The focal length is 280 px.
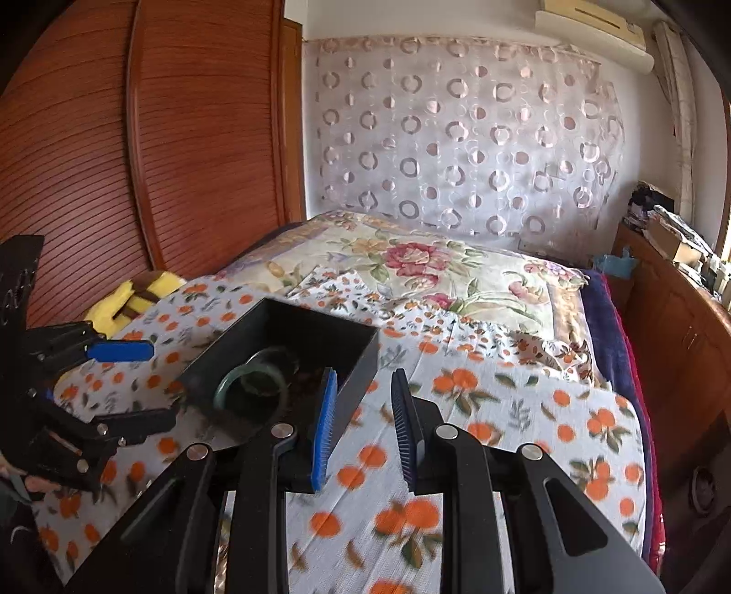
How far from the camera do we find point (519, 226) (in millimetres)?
1719

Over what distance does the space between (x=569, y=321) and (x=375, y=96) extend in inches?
74.26

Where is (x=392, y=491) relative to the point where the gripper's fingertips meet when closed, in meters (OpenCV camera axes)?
(0.019, 0.097, 0.043)

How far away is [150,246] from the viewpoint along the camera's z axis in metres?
0.718

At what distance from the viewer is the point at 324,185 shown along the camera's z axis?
7.142 feet

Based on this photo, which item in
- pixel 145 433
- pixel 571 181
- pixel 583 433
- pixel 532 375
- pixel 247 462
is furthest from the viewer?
pixel 571 181

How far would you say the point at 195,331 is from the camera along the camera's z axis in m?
0.321

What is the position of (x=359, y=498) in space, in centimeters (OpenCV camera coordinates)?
(-0.4, 13.6, 16.9)

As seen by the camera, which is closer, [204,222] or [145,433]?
[145,433]

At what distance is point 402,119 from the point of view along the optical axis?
5.405ft

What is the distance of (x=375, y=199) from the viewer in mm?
2076

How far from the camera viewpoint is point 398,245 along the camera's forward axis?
1.209 metres

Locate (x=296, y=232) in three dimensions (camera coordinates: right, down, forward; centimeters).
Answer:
(-30.5, -33.8, 120.9)

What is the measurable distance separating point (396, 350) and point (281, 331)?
0.400 ft

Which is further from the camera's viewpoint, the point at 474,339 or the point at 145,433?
the point at 474,339

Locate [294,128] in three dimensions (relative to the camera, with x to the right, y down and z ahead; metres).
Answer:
(-0.557, -1.435, 1.864)

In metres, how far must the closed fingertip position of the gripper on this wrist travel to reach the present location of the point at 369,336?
0.109

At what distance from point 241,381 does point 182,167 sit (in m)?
0.906

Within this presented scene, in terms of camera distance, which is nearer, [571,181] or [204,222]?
[204,222]

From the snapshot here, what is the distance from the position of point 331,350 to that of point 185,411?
6.37 inches

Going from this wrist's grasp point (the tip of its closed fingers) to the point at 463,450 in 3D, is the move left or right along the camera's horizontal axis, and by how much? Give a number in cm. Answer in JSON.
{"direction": "right", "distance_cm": 2.6}

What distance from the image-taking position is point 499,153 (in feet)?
4.953

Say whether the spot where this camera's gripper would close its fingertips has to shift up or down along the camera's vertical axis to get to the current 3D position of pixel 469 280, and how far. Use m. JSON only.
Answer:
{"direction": "up", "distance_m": 0.137}

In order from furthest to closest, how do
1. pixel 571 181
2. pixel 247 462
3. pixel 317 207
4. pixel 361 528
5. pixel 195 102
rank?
pixel 317 207, pixel 571 181, pixel 195 102, pixel 361 528, pixel 247 462

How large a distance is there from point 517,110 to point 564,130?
0.342m

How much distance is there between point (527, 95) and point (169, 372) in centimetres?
213.6

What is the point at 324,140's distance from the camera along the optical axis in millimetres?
1957
